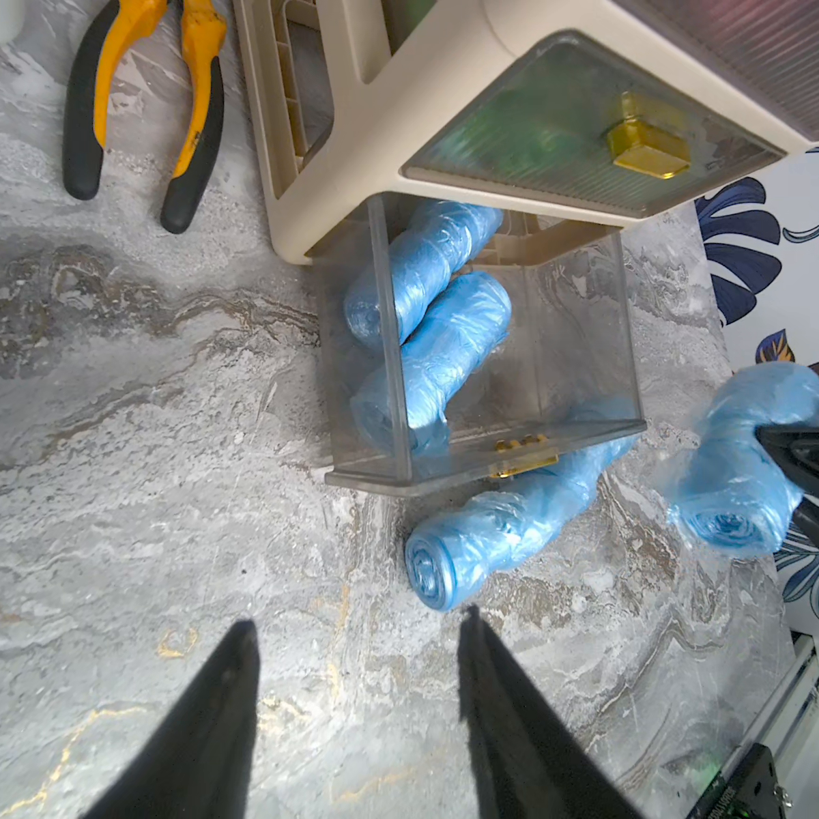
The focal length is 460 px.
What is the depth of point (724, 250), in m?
0.61
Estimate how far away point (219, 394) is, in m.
0.20
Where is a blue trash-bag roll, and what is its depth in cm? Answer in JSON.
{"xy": [730, 493], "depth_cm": 22.3}
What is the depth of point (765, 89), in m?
0.15
